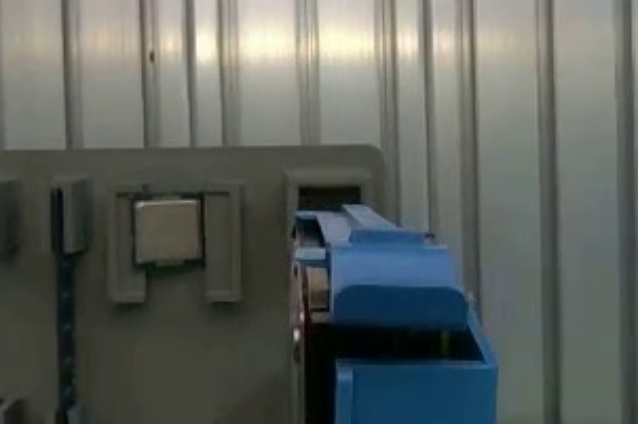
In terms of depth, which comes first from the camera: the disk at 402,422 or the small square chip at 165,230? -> disk
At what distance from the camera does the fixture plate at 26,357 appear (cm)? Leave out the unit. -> 42
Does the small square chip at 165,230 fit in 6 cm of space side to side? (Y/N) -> Y.
